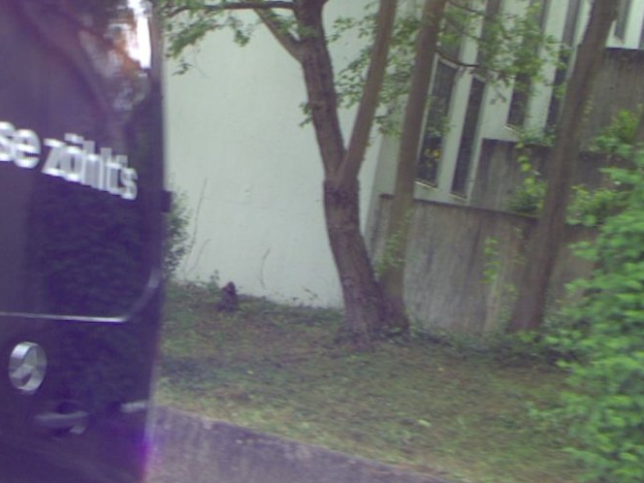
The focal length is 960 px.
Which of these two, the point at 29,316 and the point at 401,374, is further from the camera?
the point at 401,374

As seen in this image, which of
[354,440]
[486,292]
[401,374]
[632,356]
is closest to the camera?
[632,356]

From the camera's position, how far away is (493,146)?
1217 cm

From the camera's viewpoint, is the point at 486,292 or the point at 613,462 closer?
the point at 613,462

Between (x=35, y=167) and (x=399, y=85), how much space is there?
28.8 ft

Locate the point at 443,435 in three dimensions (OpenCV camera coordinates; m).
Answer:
(0.79, 1.27, 6.79)

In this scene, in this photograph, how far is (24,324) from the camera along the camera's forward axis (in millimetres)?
2389

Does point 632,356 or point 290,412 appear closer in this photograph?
point 632,356

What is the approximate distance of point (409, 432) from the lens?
673 centimetres

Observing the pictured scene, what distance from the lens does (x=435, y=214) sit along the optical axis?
10733 mm

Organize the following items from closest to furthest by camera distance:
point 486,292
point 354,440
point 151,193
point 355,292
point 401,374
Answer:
point 151,193 < point 354,440 < point 401,374 < point 355,292 < point 486,292

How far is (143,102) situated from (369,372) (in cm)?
528

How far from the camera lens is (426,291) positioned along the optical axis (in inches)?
421

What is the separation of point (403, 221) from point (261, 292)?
2588 millimetres

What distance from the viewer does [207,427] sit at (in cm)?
637

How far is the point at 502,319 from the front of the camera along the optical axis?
32.1 feet

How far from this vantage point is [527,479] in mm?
6262

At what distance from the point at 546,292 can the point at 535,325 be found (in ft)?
0.99

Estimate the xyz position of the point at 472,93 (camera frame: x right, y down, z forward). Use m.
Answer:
(1.71, -1.68, 12.12)

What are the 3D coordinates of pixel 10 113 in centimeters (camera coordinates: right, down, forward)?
(-75, -30, 225)

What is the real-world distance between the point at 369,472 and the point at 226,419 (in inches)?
42.2

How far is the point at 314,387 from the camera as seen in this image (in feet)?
24.2

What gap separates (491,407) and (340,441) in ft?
4.93
